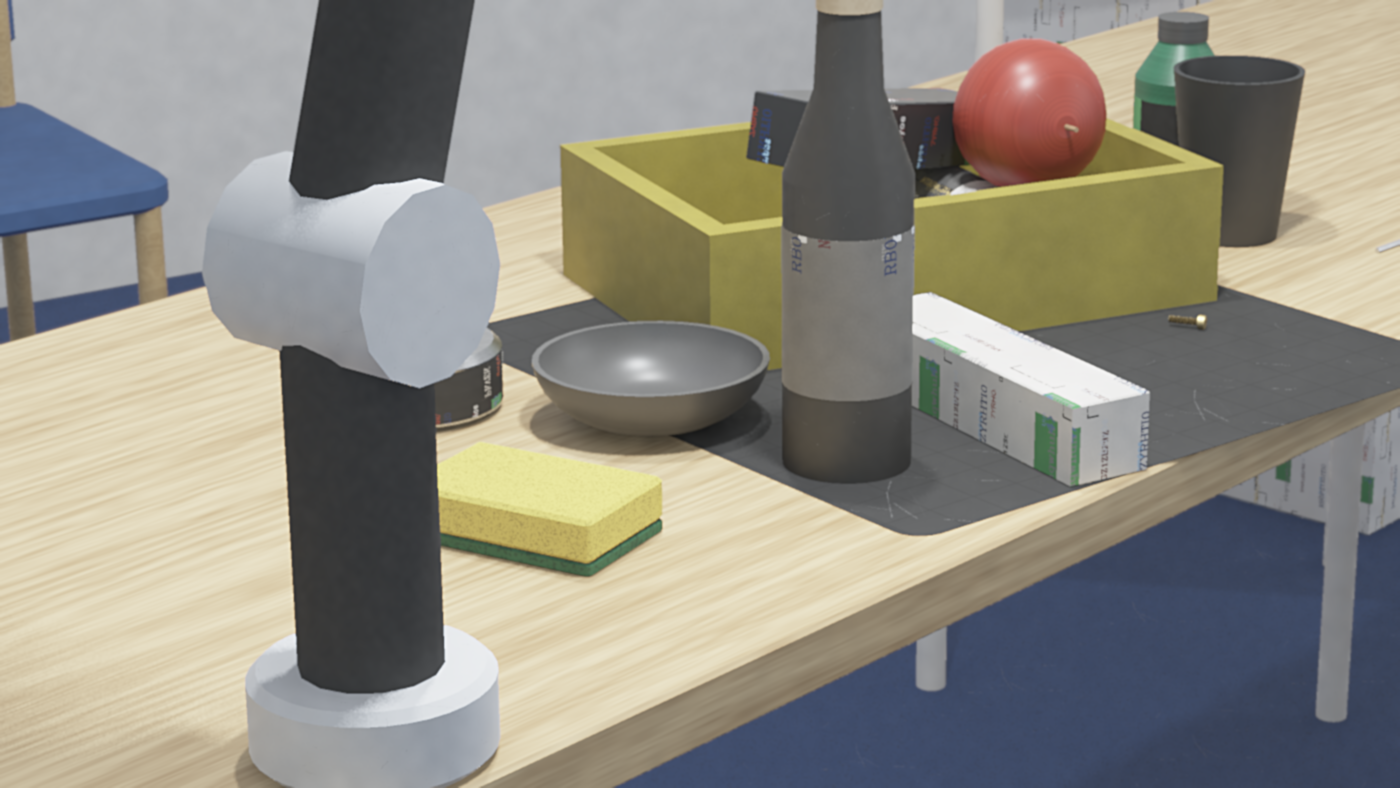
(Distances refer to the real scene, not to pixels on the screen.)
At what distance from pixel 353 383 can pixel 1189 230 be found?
27.16 inches

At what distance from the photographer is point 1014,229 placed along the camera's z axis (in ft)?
5.212

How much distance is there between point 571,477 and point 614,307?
1.053 feet

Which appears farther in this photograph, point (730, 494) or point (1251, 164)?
point (1251, 164)

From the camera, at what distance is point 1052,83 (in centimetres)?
162.7

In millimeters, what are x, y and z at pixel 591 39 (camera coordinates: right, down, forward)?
(-161, -527, 4555)

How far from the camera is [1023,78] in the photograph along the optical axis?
1627 mm

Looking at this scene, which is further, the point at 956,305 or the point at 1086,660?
the point at 1086,660

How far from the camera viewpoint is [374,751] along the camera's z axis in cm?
109.1

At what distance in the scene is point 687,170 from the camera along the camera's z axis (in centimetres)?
171.0

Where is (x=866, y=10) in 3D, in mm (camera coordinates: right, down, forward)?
(73, -168, 1343)

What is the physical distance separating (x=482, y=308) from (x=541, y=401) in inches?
16.99

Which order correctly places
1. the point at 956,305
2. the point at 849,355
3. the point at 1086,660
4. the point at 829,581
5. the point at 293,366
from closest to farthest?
the point at 293,366
the point at 829,581
the point at 849,355
the point at 956,305
the point at 1086,660

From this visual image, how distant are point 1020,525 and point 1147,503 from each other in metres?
0.093

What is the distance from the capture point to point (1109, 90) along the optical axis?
2115 mm

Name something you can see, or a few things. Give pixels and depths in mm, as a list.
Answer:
- bolt (1190, 321): 1607 mm
- sponge (545, 508): 1303 mm

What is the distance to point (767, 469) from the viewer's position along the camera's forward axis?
4.649 feet

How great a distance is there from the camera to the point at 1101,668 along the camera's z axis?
2999 mm
